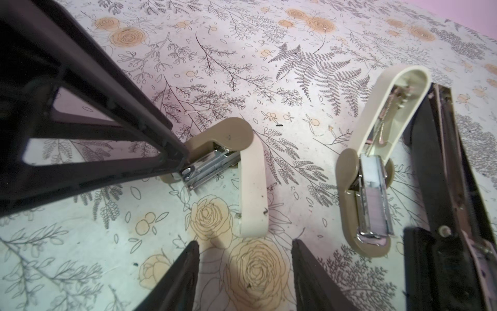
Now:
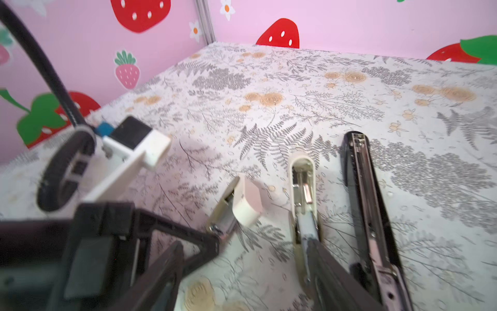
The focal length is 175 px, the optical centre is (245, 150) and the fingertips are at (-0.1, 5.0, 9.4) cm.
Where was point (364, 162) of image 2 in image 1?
[446, 120]
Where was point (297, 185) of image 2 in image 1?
[380, 115]
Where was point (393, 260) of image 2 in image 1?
[484, 234]
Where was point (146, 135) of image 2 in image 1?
out of view
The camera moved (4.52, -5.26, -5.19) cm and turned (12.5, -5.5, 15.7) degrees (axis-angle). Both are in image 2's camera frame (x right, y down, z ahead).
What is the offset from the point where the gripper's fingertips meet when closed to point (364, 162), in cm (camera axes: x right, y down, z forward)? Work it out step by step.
In image 1: (446, 120)
Lens distortion: small
Corrected for the turn = (446, 120) rotated by (-12.5, 5.5, -15.7) degrees = (465, 98)
Shift in x = 465 − 364 = 101 px
Pixels from centre = 465 − 245 = 220 px
Depth = (focal length × move right − pixels from centre × move ahead) / shift = (175 × 4.52 − 220 × (-5.19)) / 101 = (791 − (-1141.8)) / 101 = 1932.8 / 101 = 19.1 cm
Right of the camera = (x − centre x) × depth / focal length = (364 − 245) × 19.1 / 175 = 13.0 cm
Down from the camera = (y − centre y) × depth / focal length = (162 − 150) × 19.1 / 175 = 1.3 cm
From the fingertips = (right, down, depth) − fingertips = (13.0, 1.3, 19.1) − (-0.1, 5.0, 9.4) = (13.1, -3.7, 9.7) cm
Between the fingers? no
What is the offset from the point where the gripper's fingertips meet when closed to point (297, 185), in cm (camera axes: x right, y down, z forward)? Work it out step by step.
In image 1: (380, 115)
Lens distortion: small
Corrected for the turn = (380, 115) rotated by (-12.5, 5.5, -15.7) degrees = (392, 113)
Shift in x = 392 − 297 = 95 px
Pixels from centre = 392 − 245 = 147 px
Depth = (focal length × move right − pixels from centre × move ahead) / shift = (175 × 4.52 − 147 × (-5.19)) / 95 = (791 − (-762.93)) / 95 = 1553.93 / 95 = 16.4 cm
Right of the camera ≈ 4.8 cm
Down from the camera ≈ 3.0 cm
From the fingertips = (right, down, depth) − fingertips = (4.8, 3.0, 16.4) − (-0.1, 5.0, 9.4) = (4.9, -2.0, 7.0) cm
Between the fingers? no
